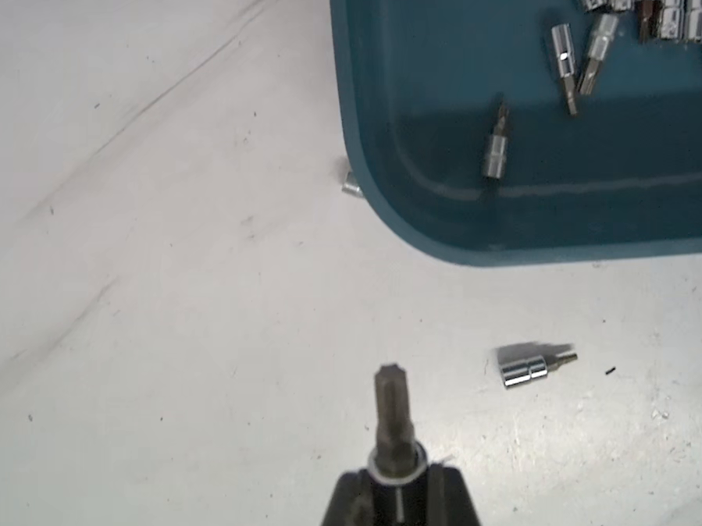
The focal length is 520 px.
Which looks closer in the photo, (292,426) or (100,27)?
(100,27)

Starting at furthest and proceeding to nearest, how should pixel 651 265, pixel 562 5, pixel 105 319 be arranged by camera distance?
pixel 105 319
pixel 651 265
pixel 562 5

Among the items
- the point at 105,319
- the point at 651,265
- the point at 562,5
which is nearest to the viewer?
the point at 562,5

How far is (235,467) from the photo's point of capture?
0.928 feet

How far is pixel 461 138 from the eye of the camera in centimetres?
23.4

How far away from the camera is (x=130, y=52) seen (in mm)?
236

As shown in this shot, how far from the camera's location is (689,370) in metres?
0.26

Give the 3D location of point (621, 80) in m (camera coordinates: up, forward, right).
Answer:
(0.077, 0.223, 0.122)

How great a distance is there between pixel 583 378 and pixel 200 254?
19.4 centimetres

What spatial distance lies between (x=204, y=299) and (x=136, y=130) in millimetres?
81

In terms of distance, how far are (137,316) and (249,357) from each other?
0.06 meters

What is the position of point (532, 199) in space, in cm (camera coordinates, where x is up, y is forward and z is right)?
(2.9, 23.8, 8.5)

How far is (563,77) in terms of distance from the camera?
0.22m

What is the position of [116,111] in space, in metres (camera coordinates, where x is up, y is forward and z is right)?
(0.067, 0.243, -0.108)

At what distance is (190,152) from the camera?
0.805 feet

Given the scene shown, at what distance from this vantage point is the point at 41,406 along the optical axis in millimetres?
281

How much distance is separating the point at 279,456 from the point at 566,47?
229 mm

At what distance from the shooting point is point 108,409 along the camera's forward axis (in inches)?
11.01

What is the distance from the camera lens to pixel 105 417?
0.28 meters

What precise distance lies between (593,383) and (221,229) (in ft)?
0.63

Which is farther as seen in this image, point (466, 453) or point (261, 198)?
point (466, 453)

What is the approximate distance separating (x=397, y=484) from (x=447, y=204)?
166 mm

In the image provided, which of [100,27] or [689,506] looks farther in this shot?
[689,506]
